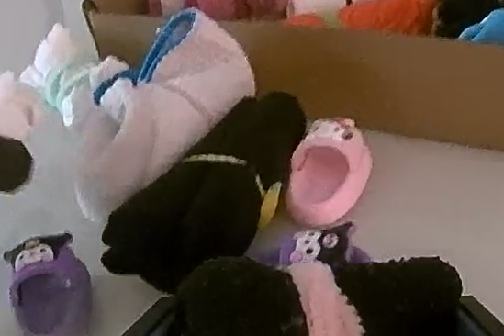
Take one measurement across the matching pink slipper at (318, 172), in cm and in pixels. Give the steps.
Actual size ≈ 2.7 cm
Edges: (291, 169), (367, 178)
Size in the image = √((367 - 291)² + (178 - 169)²) = 77 px
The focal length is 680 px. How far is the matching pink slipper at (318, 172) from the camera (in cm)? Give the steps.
Distance = focal length · actual size / size in the image = 680 · 2.7 / 77 = 23.8 cm
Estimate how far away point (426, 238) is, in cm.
22.5
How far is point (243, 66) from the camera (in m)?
0.268
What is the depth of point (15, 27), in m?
0.500
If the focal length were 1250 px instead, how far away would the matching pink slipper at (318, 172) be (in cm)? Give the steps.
Distance = focal length · actual size / size in the image = 1250 · 2.7 / 77 = 43.8 cm
